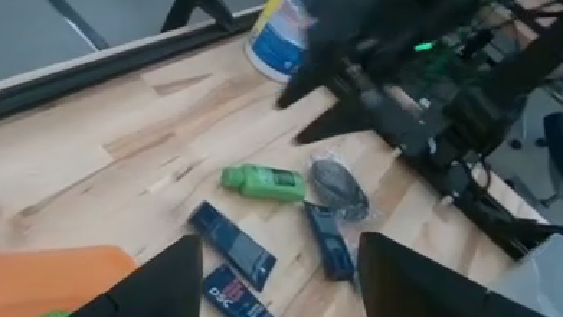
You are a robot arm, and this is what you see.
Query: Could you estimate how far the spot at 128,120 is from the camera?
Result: 51.9 cm
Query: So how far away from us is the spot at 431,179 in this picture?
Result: 75.2 cm
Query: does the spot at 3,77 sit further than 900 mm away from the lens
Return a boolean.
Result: true
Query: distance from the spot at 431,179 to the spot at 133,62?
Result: 48.1 cm
